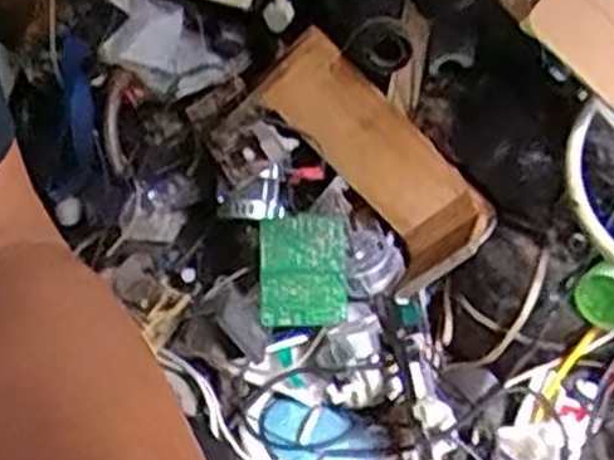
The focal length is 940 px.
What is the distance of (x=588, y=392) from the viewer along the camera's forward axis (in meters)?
1.075

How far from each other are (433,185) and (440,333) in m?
0.175

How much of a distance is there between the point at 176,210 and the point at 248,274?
0.482ft

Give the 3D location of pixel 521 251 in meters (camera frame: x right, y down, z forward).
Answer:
(0.232, 0.024, 1.053)

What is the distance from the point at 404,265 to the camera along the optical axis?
113.7 centimetres

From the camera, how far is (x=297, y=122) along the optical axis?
3.674ft

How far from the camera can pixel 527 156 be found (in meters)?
1.031

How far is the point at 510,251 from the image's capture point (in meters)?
1.064

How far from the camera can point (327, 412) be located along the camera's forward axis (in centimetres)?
104.9

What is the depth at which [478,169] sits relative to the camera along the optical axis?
42.53 inches

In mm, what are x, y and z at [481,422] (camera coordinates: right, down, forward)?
(190, 213, 1056)

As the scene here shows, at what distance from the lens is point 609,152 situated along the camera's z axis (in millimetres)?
1024

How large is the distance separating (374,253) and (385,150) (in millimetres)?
120

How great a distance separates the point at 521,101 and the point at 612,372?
1.027 ft

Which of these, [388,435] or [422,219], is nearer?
[388,435]

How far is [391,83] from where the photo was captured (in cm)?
109.0

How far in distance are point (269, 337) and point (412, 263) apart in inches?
8.34

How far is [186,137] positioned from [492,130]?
0.366m

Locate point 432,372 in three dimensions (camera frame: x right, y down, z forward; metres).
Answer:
(0.141, 0.163, 1.089)
